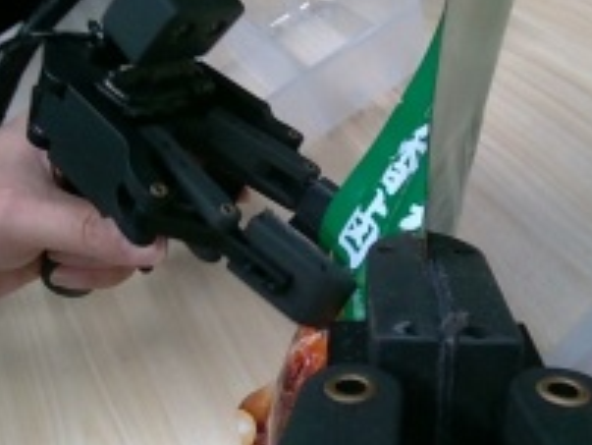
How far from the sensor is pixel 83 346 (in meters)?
0.348

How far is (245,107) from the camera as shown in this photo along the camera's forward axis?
10.33 inches

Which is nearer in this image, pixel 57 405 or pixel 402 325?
pixel 402 325

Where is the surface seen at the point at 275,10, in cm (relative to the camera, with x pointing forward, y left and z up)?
(46.0, 1.3, 15.0)

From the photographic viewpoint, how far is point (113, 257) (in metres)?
0.249

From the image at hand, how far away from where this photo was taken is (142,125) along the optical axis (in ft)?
0.722

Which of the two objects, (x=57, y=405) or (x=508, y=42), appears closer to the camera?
(x=57, y=405)

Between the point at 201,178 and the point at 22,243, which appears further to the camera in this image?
the point at 22,243

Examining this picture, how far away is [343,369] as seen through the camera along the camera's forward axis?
0.075 meters

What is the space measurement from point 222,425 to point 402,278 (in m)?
0.214

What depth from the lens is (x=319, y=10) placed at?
1.511ft

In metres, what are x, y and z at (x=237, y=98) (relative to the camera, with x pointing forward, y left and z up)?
(0.261, 0.023, 0.050)

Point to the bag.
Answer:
(390, 187)

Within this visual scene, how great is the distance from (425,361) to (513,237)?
0.738 ft

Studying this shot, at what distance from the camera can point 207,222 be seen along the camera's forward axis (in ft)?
0.674

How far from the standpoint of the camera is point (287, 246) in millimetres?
203

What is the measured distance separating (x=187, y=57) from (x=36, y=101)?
0.054 metres

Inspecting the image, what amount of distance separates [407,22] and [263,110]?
0.130 metres
